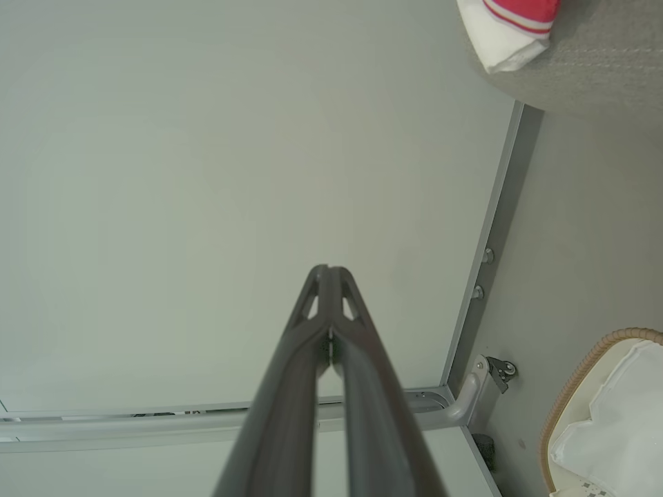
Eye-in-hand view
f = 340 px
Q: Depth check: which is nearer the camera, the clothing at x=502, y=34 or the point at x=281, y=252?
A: clothing at x=502, y=34
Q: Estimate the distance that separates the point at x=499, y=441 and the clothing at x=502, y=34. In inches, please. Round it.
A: 35
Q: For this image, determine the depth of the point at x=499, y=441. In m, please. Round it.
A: 0.80
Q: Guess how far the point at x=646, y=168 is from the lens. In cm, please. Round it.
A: 46
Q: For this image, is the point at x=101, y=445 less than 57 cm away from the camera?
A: Nope.
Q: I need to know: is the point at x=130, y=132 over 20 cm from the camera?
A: Yep.
